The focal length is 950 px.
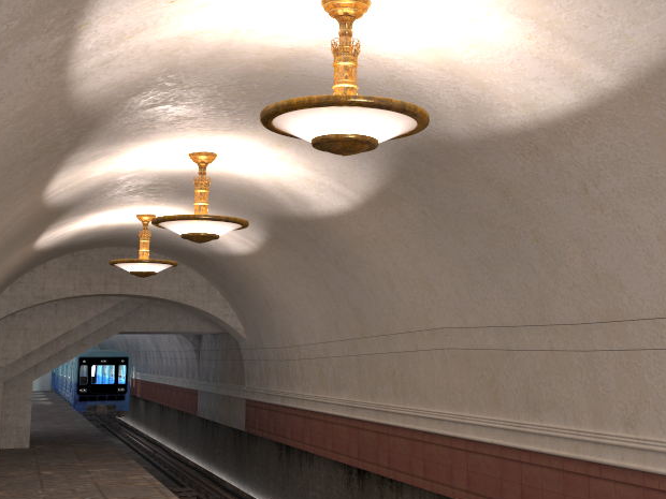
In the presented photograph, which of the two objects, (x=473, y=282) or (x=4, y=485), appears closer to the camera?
(x=473, y=282)

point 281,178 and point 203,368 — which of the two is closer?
point 281,178

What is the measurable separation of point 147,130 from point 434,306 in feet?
12.6

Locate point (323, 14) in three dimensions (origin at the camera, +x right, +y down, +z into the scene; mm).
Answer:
(-59, -1486, 5966)

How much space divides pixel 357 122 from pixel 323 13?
0.98 m

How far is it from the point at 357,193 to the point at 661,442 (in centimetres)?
431

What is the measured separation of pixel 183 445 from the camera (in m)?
28.6

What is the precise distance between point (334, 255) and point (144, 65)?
21.4 ft

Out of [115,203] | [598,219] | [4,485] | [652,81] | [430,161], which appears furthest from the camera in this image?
[4,485]

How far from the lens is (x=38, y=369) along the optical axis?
21.1 meters

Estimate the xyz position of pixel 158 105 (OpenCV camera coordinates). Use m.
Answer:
(-1.40, -1.17, 7.79)

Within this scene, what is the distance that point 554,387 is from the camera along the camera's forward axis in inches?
340

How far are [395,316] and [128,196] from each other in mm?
3916

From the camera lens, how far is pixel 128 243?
61.2 feet

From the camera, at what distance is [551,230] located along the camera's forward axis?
7.76 meters

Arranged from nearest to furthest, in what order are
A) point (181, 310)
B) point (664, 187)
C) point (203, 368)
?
point (664, 187), point (181, 310), point (203, 368)

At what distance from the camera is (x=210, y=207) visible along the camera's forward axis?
1366 centimetres

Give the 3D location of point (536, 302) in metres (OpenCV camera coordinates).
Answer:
(1.85, 0.48, 8.59)

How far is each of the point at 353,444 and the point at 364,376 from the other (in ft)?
3.74

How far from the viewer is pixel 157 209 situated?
47.1 ft

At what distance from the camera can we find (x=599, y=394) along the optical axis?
26.1 ft

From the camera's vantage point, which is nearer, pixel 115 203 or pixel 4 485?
pixel 115 203

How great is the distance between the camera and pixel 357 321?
13311mm
